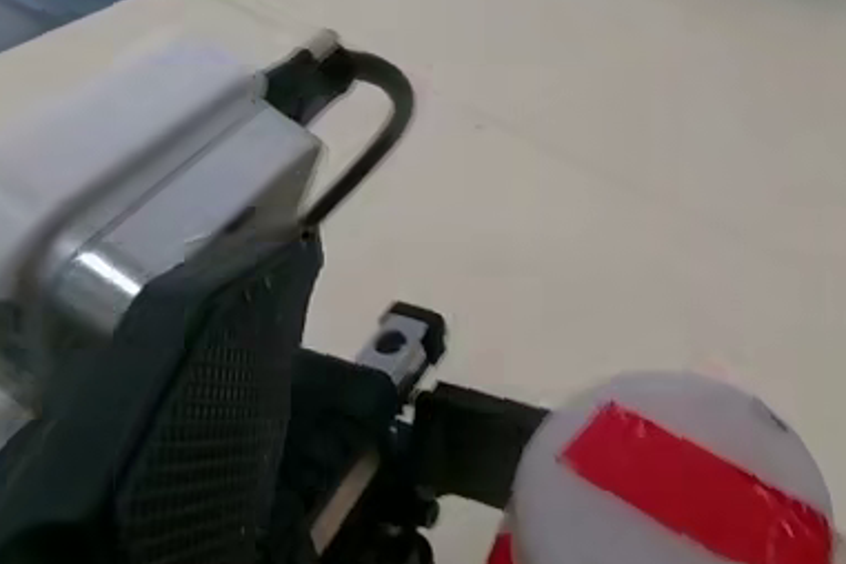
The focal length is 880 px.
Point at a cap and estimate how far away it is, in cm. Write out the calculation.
Location: (685, 516)
Edges: (514, 538), (831, 538)
Size in the image = 831 - 514 = 317 px
Physical size ≈ 3.8 cm
Depth = focal length * physical size / size in the image = 880 * 3.8 / 317 = 10.5 cm
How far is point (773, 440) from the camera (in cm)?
11.2
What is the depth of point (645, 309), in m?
0.358
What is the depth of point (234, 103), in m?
0.128
